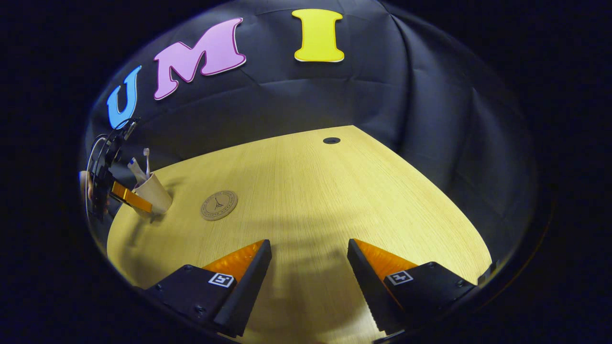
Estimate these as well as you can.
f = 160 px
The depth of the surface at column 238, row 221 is 24.2 centimetres.
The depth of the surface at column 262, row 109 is 47.5 centimetres.
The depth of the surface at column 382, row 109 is 51.2 centimetres.
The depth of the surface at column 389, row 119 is 51.9 centimetres.
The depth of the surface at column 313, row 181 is 31.4 centimetres.
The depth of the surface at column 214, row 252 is 18.6 centimetres.
